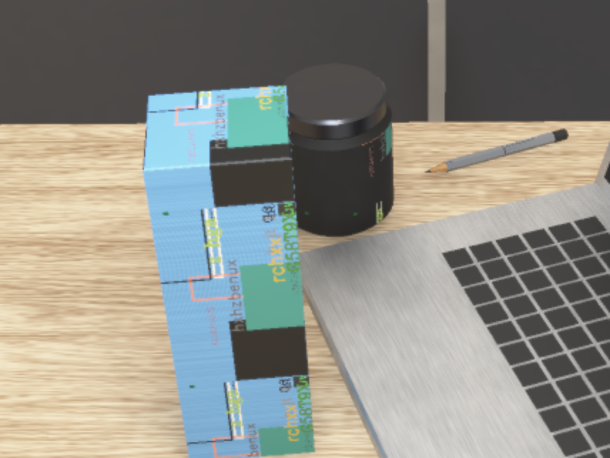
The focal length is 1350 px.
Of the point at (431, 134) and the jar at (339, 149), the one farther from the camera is the point at (431, 134).
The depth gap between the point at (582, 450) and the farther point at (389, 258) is 14 cm.
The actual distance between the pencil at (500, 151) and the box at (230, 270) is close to 36 cm.
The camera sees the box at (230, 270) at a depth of 69 cm.
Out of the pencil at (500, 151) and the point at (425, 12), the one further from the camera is the point at (425, 12).
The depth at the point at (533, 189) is 95 cm.
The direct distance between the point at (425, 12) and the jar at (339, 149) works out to 208 cm.
